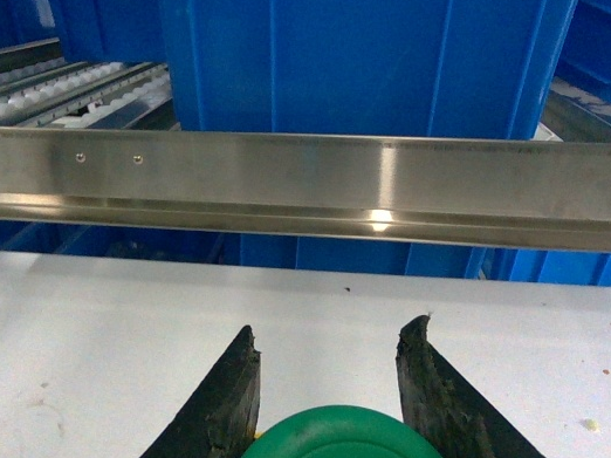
Question: Looking at this photo, is pixel (x=101, y=70) farther from the camera than pixel (x=107, y=132)? True or false?
Answer: true

Question: How far away from the viewer does pixel (x=273, y=159) sit? (Unit: inches)
Answer: 15.8 inches

Question: Range to pixel (x=515, y=41)? (Unit: inches)
Answer: 14.5 inches

Question: How far away from the viewer does pixel (x=557, y=25) sit? (Unit: inches)
Answer: 14.3 inches

Question: distance camera pixel (x=225, y=179)
(Unit: inches)
Answer: 16.4 inches

Question: What is the distance between the camera and pixel (x=183, y=55)? (Unit: inches)
Answer: 15.5 inches

Question: I want to know how far pixel (x=273, y=159) is from pixel (x=225, y=179). (Unit: inches)
Answer: 1.9 inches

